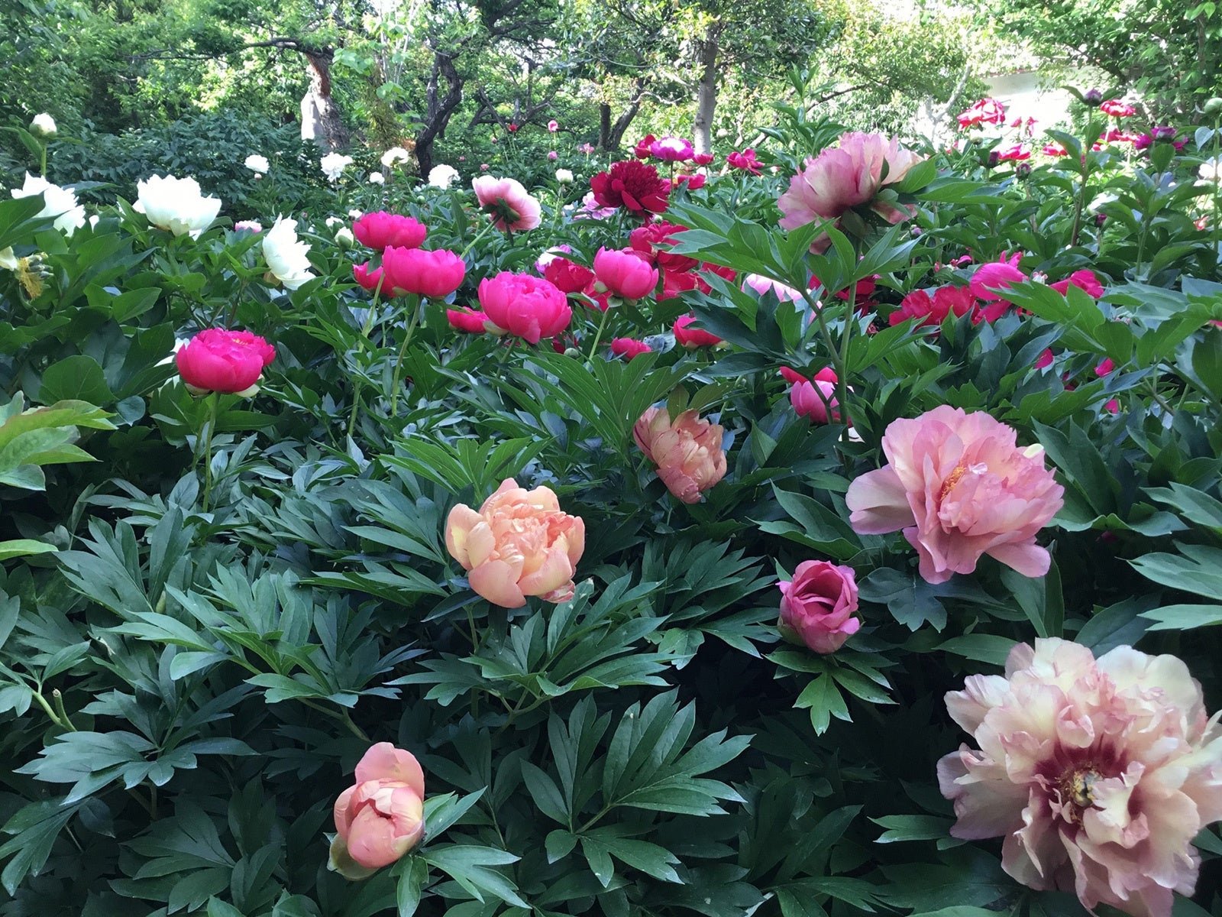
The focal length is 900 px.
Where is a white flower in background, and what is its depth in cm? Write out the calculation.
Location: (176, 205)
Edges: (136, 189), (215, 218)
Size in the image = sqrt((215 - 136)^2 + (218 - 189)^2) = 84 px
Actual size ≈ 12.1 cm
Depth = focal length * actual size / size in the image = 900 * 12.1 / 84 = 129.6 cm
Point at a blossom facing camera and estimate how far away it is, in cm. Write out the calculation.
Location: (959, 493)
Edges: (857, 478), (1055, 515)
Size in the image = sqrt((1055 - 857)^2 + (515 - 478)^2) = 201 px
Actual size ≈ 15.9 cm
Depth = focal length * actual size / size in the image = 900 * 15.9 / 201 = 71.2 cm
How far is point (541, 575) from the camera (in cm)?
71.8
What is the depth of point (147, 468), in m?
1.060
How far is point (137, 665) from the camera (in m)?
0.779
